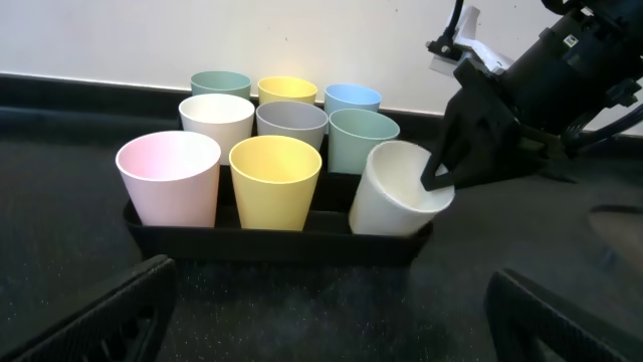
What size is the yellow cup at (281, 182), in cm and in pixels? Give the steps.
True size ~ 6.6 cm
Edge pixels: (233, 181), (314, 184)
Apparent size = sqrt((314 - 233)**2 + (184 - 181)**2) = 81 px
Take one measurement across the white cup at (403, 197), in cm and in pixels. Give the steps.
True size ~ 8.1 cm
Edge pixels: (391, 234), (420, 147)
Apparent size = sqrt((420 - 391)**2 + (234 - 147)**2) = 92 px
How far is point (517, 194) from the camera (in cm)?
46.9
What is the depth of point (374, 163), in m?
0.281
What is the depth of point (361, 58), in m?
0.502
